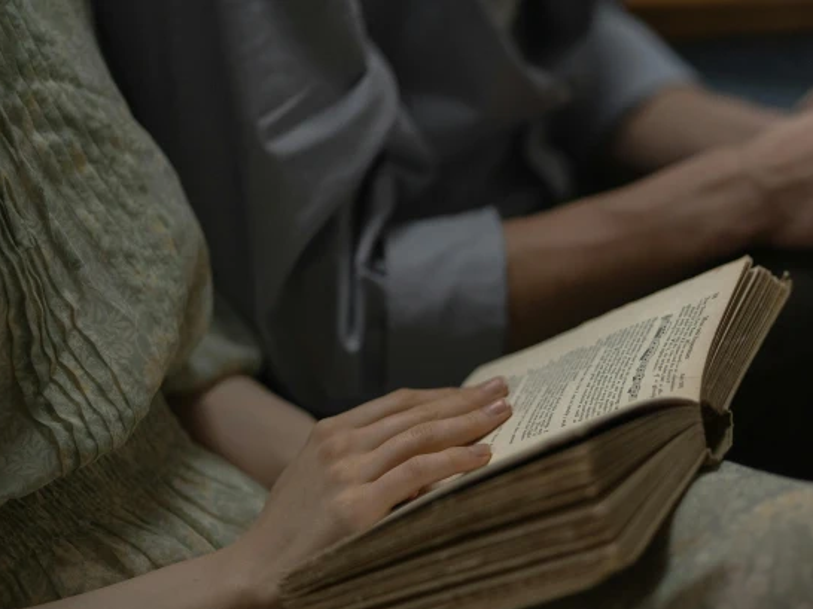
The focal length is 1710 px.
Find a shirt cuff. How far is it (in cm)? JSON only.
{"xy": [444, 298], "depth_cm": 91.9}
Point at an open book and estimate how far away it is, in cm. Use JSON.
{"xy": [551, 474], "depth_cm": 60.0}
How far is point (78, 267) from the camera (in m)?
0.74
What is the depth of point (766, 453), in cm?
96.6
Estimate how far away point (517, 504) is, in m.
0.61
